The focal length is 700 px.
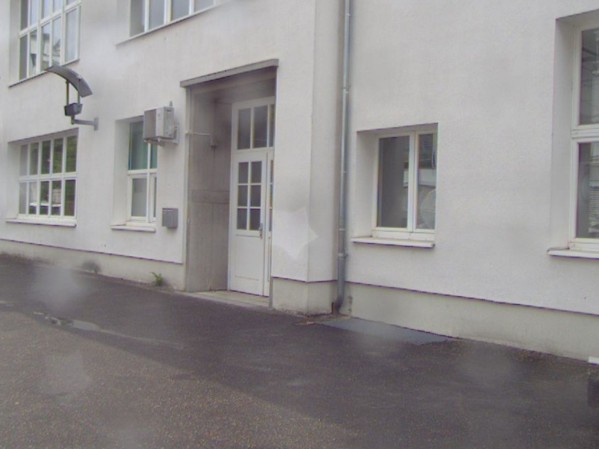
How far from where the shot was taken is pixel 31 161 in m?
20.1

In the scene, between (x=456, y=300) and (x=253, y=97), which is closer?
(x=456, y=300)

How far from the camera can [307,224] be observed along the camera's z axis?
9.77 meters

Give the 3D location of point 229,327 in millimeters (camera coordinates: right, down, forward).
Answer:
(-1276, 1730, 12289)

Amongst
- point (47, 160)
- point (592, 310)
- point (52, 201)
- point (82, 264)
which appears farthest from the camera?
point (52, 201)

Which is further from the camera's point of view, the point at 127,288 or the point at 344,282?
the point at 127,288

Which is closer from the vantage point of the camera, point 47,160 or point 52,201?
point 47,160

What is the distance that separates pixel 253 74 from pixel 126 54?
399 centimetres

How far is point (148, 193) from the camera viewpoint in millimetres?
13560

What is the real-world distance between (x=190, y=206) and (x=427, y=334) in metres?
4.93

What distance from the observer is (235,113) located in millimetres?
12338

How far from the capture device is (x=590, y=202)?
855 centimetres

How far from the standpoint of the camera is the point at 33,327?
1774 cm

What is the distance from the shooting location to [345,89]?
994cm

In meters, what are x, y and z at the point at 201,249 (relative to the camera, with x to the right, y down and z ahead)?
(-1.75, 0.41, 12.19)

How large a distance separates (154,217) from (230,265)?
1.69 meters

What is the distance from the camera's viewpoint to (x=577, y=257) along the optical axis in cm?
764

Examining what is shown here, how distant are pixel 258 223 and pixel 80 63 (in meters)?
6.37

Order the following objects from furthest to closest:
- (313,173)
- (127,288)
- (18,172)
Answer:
(18,172)
(127,288)
(313,173)

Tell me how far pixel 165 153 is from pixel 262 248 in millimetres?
2512

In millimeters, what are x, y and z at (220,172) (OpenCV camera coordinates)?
(-1429, -891, 12365)

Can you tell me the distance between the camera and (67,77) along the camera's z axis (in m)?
14.4

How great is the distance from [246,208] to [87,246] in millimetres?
4656
